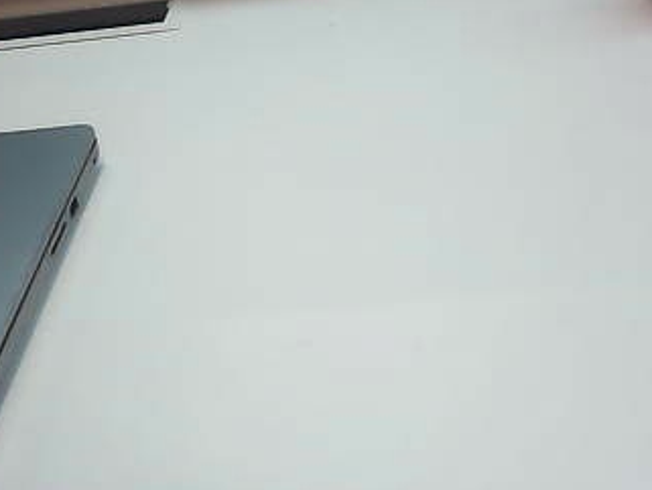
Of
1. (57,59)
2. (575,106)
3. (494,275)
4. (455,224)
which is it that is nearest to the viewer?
(494,275)

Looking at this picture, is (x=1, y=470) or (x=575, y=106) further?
(x=575, y=106)

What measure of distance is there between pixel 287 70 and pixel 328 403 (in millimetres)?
286

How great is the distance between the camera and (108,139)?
50.1 centimetres

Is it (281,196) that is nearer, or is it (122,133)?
(281,196)

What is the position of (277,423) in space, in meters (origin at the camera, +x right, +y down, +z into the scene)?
(-0.016, 0.059, 0.309)

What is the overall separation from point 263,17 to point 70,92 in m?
0.148

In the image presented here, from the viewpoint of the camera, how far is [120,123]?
20.33 inches

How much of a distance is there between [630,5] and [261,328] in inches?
13.82

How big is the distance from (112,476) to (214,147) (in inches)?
8.71

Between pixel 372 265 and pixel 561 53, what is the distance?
217 millimetres

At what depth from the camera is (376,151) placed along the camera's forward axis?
45.5cm

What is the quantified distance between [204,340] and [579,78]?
26.4 cm

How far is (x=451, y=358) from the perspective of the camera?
32.7cm

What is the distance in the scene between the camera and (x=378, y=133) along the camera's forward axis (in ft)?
1.547

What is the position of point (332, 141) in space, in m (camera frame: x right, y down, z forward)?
(0.003, -0.053, 0.468)

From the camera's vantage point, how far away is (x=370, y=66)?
54.0cm

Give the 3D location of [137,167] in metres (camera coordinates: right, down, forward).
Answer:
(-0.097, -0.040, 0.470)

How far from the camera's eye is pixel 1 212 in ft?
1.337

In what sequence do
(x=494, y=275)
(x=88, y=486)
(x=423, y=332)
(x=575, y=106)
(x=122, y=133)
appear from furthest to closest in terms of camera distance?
(x=122, y=133), (x=575, y=106), (x=494, y=275), (x=423, y=332), (x=88, y=486)

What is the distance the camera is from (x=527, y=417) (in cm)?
30.0

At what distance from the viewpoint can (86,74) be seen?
23.01 inches

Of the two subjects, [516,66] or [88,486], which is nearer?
[88,486]
